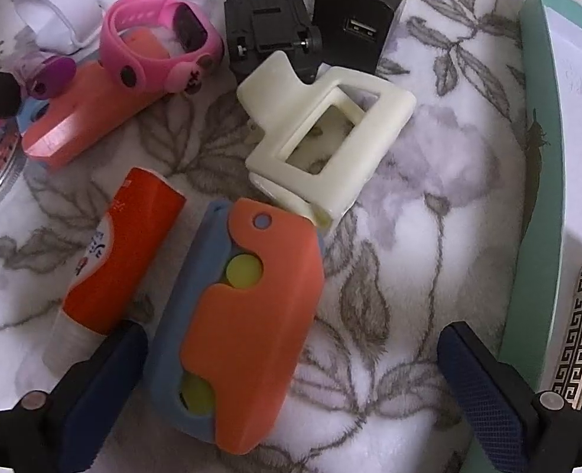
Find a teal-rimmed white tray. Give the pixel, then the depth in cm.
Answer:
(529,205), 12.0 cm

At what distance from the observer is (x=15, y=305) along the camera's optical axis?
0.110 m

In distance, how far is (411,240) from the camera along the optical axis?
0.123 m

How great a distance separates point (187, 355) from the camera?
0.091 metres

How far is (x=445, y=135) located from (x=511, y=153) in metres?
0.034

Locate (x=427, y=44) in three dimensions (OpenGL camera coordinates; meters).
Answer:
(0.067, 0.093, -0.151)

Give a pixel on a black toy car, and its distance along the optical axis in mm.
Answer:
(269, 22), 119 mm

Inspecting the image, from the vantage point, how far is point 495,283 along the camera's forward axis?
11.9 centimetres

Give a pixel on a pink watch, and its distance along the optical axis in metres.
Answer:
(160,45), 0.122 metres

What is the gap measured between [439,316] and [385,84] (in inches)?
3.11

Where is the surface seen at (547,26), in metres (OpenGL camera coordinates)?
(0.124, 0.099, -0.121)

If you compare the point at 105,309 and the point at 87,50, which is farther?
the point at 87,50

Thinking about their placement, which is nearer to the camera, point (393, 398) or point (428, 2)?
point (393, 398)

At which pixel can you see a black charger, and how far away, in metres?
(364,10), 0.111 metres

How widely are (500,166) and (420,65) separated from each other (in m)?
0.058

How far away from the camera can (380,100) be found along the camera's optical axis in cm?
10.5

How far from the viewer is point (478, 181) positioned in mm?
131

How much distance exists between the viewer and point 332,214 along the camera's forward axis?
0.095 metres

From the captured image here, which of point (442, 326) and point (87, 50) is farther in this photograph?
point (87, 50)

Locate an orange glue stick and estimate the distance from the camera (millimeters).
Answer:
(124, 258), 98 millimeters

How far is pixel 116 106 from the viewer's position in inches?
4.69

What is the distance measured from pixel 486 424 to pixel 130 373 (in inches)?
3.92
